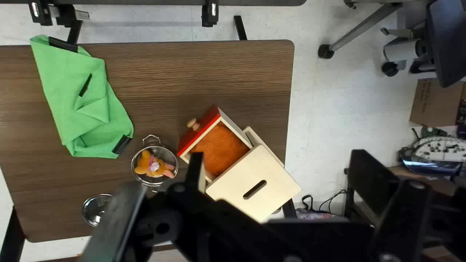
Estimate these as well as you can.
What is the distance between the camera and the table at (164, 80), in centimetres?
54.1 centimetres
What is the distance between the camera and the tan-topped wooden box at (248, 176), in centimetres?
52.6 centimetres
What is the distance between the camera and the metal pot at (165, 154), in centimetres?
58.6 centimetres
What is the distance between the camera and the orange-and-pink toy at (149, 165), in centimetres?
55.9 centimetres
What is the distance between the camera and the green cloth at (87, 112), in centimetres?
51.8 centimetres
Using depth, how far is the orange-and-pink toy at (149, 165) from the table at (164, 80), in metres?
0.179 metres
